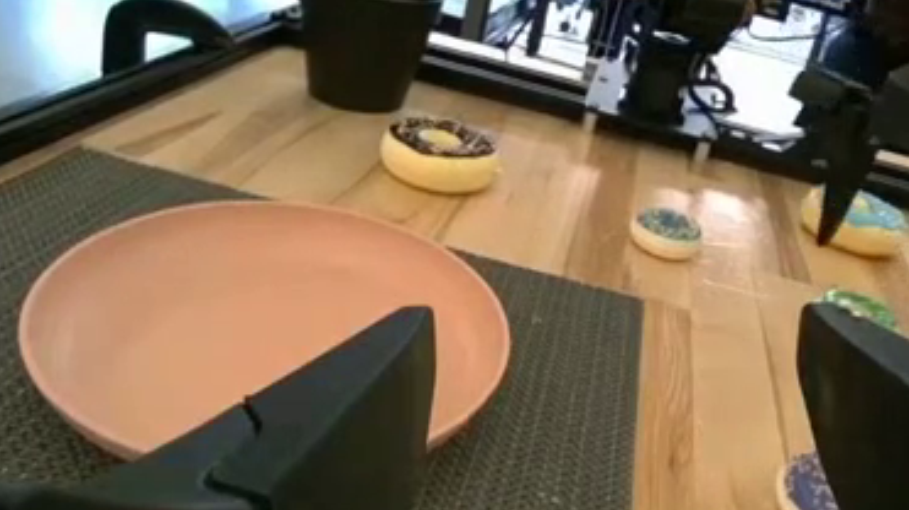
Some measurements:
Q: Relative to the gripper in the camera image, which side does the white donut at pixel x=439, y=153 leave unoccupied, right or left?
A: Right.
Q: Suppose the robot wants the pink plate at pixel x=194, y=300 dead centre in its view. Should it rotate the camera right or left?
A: Left.
